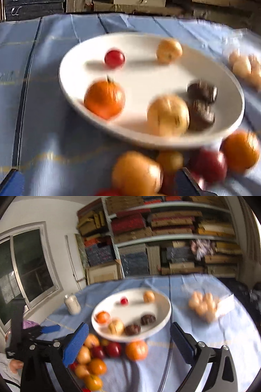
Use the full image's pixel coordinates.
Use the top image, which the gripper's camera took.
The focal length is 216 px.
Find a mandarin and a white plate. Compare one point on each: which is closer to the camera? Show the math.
Mandarin: pixel (105, 99), depth ≈ 22.1 cm
White plate: pixel (237, 99), depth ≈ 25.1 cm
Depths: 22.1 < 25.1
Answer: mandarin
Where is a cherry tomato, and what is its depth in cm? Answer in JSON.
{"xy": [114, 58], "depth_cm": 31.8}
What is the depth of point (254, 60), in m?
0.357
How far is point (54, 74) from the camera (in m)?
0.328
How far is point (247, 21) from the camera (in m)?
1.288
